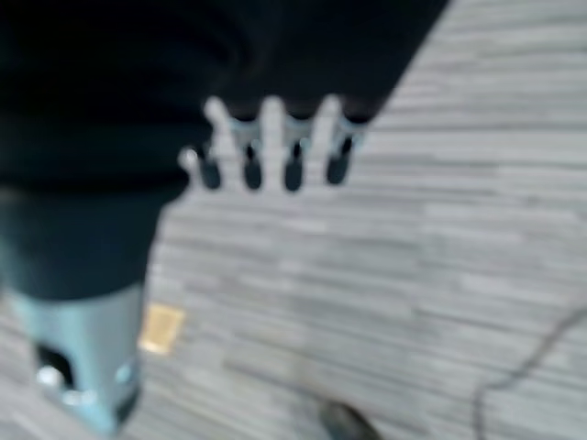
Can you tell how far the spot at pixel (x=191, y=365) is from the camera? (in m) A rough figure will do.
0.68 meters.
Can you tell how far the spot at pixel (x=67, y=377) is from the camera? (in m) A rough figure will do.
0.13 meters.
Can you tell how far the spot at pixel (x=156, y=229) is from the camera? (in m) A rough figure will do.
0.09 meters.
